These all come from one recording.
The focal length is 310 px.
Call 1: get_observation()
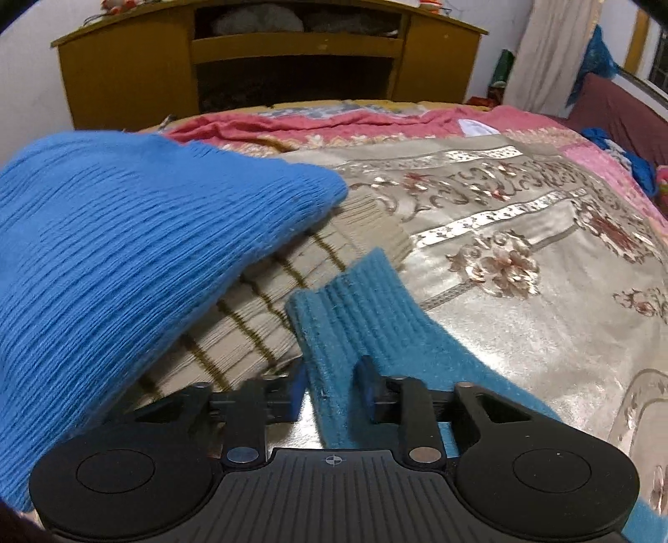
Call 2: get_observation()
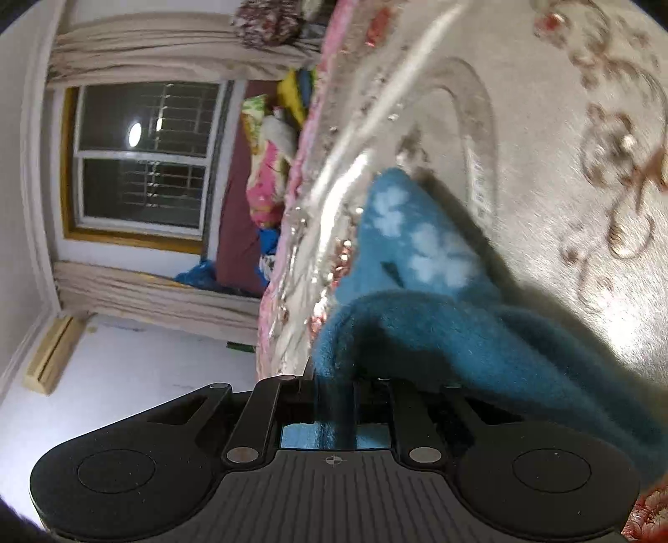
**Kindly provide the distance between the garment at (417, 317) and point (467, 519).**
Approximately 2.9in

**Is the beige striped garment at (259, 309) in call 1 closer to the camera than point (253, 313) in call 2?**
Yes

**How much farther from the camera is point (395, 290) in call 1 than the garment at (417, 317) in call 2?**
2.1in

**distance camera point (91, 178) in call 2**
Approximately 75.9in

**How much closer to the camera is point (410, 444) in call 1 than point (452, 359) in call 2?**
1.5in

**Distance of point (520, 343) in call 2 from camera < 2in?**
No

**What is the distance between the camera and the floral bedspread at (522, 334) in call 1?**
Approximately 7.5in

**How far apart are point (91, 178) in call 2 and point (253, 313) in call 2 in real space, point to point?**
Approximately 74.5in

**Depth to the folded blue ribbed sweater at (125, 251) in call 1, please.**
Approximately 3.6in

